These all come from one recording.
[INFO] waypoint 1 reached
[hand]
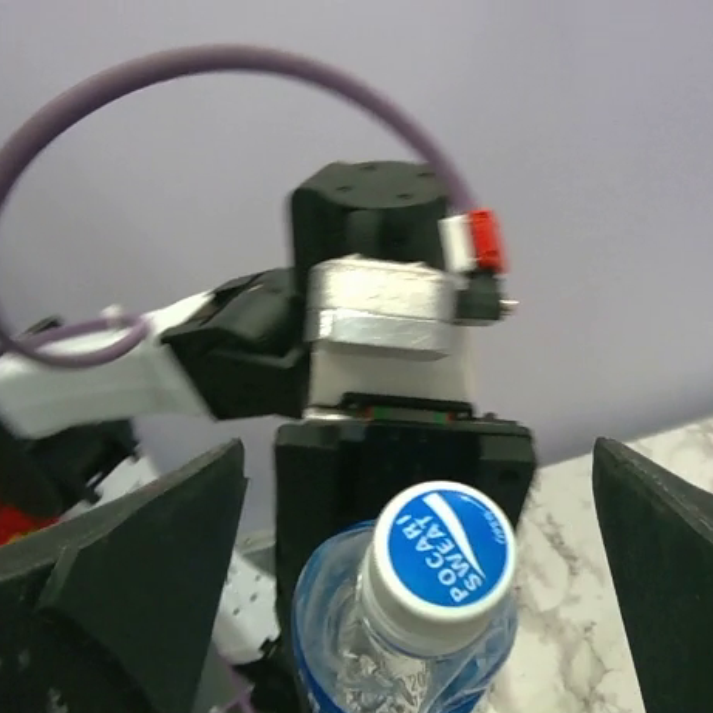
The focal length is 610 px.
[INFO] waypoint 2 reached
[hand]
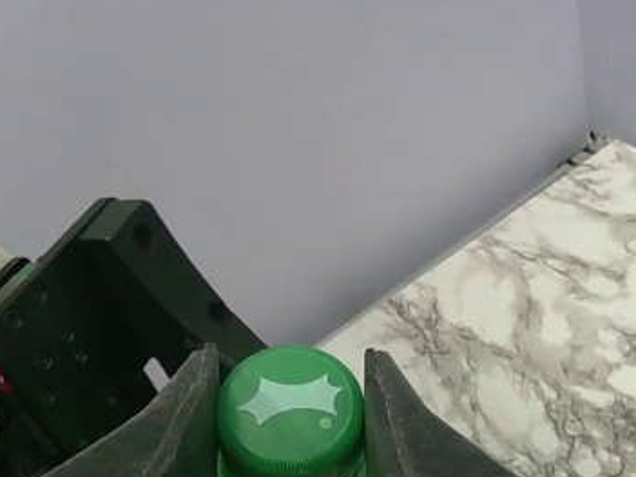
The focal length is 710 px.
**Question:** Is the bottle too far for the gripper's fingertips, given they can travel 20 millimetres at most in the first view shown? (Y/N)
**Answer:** Y.

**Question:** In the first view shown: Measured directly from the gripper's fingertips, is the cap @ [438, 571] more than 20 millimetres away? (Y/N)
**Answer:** Y.

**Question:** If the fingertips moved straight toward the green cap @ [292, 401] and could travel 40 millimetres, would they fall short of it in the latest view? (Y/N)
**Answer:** N.

